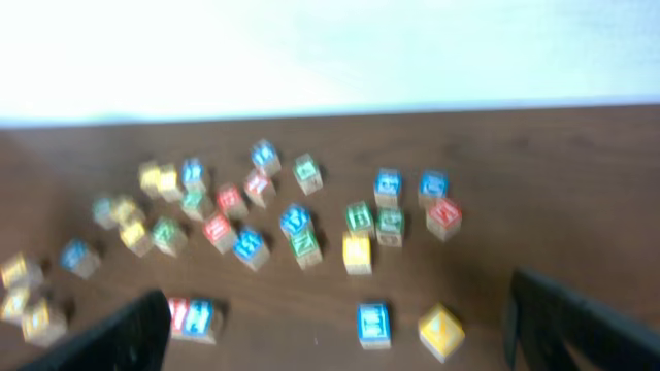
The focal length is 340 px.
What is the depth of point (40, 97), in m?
0.697
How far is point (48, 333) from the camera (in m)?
0.407
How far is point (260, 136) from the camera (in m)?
0.588
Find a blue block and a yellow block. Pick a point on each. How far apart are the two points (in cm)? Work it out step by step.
Blue block: at (434, 184), depth ≈ 42.2 cm
Yellow block: at (356, 242), depth ≈ 39.1 cm
Difference across the image ≈ 12.2 cm
Depth difference = 42.2 − 39.1 = 3.1 cm
Total distance = √(difference across the image² + depth difference²) = √(12.2² + 3.1²) = 12.6 cm
